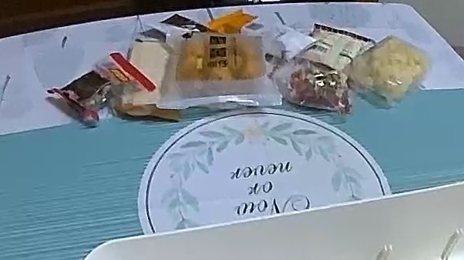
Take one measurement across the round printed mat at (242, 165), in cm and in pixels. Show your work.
Real size: about 19.4 cm
Edges: (141, 184), (359, 144)
Size in the image = sqrt((359 - 141)^2 + (184 - 144)^2) = 222 px
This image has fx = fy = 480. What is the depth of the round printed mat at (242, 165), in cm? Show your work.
Distance = focal length * real size / size in the image = 480 * 19.4 / 222 = 41.9 cm
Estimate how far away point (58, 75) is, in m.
0.452
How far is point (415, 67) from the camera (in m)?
0.484
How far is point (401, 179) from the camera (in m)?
0.404
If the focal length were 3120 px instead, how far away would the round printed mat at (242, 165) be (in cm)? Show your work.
Distance = focal length * real size / size in the image = 3120 * 19.4 / 222 = 272.6 cm
